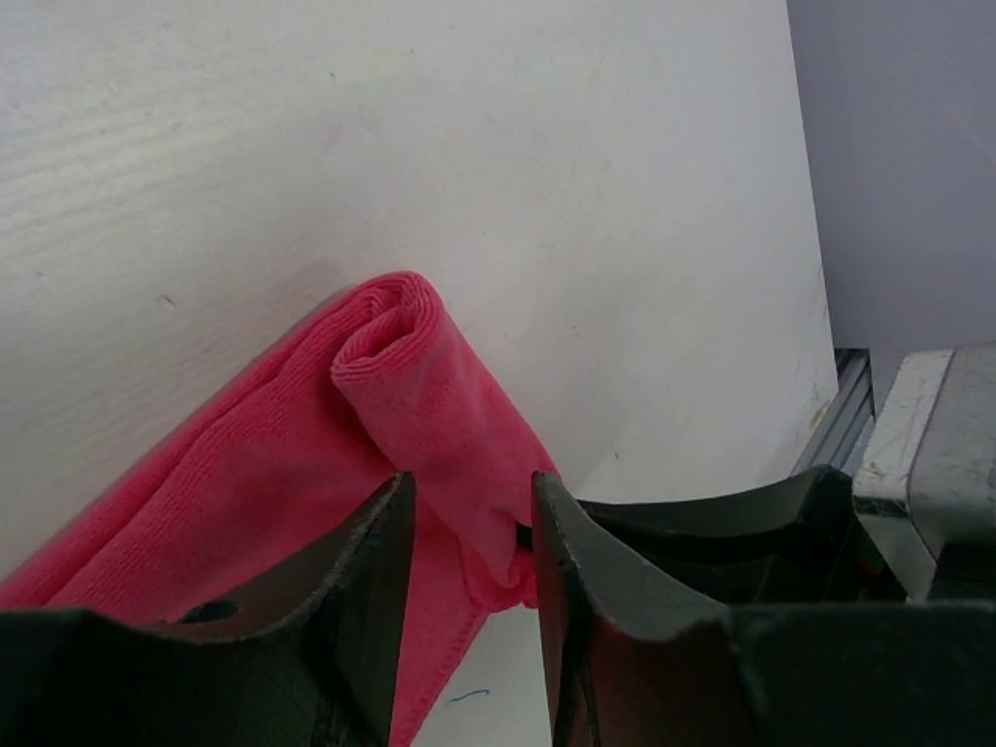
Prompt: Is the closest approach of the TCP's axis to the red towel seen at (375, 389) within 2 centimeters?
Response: No.

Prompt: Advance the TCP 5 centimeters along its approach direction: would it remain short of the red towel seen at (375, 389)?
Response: No.

